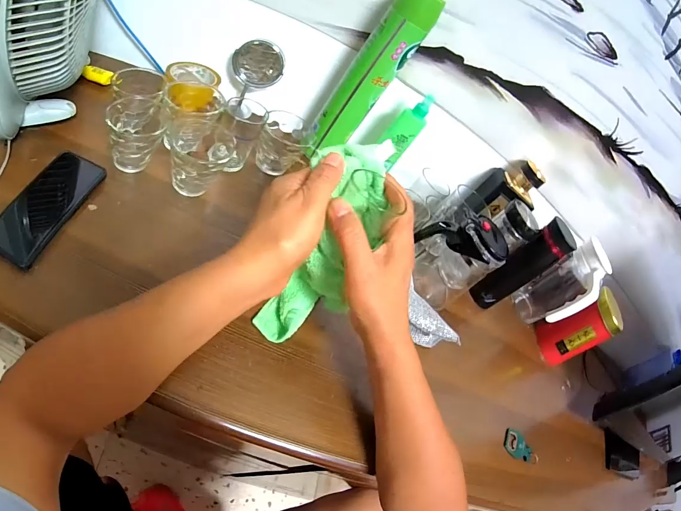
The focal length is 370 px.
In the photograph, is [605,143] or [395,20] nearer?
[395,20]

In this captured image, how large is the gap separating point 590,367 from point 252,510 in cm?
108.8

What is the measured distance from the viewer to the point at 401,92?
0.562 meters

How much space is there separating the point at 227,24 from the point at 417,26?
53.12 inches

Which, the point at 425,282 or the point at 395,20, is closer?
the point at 395,20

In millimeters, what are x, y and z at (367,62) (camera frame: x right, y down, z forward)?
(46, -269, 465)

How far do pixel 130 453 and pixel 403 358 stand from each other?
3.087ft

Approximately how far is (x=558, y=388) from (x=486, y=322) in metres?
0.268

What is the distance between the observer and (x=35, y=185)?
0.402m

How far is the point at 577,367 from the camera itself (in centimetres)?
77.3

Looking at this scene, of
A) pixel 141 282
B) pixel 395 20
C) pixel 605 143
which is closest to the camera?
pixel 141 282

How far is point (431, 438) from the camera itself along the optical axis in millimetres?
319

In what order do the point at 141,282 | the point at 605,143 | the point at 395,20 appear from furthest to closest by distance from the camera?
the point at 605,143
the point at 395,20
the point at 141,282

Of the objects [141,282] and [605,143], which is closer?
[141,282]

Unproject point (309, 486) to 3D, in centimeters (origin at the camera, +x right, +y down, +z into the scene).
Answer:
(-8.3, 77.2, 106.4)

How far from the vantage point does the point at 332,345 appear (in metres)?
0.420

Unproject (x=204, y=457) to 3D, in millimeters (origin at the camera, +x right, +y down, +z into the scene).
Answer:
(-365, 559, 859)

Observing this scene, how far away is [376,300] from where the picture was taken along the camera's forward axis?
0.320 meters

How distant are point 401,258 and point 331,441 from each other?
8.08 inches

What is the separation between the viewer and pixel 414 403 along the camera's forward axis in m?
0.323

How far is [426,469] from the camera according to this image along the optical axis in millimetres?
311

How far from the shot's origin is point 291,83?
1.376 meters

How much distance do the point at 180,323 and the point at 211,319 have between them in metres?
0.026
